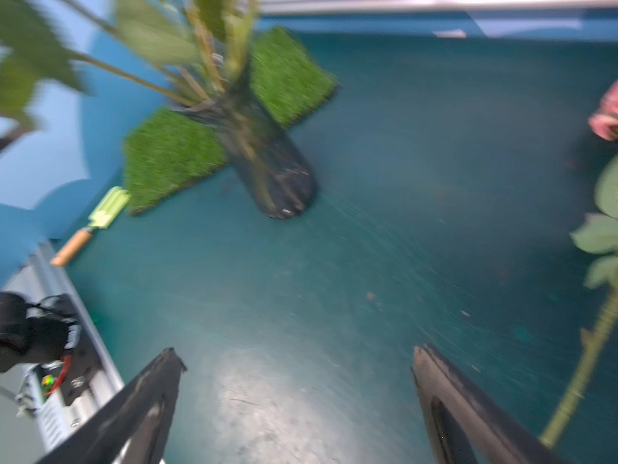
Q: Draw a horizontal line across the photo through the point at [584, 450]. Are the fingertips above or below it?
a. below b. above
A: b
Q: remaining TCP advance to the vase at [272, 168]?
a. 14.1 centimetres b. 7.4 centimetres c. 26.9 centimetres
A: c
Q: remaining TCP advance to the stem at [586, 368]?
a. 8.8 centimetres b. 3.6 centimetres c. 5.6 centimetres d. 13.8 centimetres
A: a
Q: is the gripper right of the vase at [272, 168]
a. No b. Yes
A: b
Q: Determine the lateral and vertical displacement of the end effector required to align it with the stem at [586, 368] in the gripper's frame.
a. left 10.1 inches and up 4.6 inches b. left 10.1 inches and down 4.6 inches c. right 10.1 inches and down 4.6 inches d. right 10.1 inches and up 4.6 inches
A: c
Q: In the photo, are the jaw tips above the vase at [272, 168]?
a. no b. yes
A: a
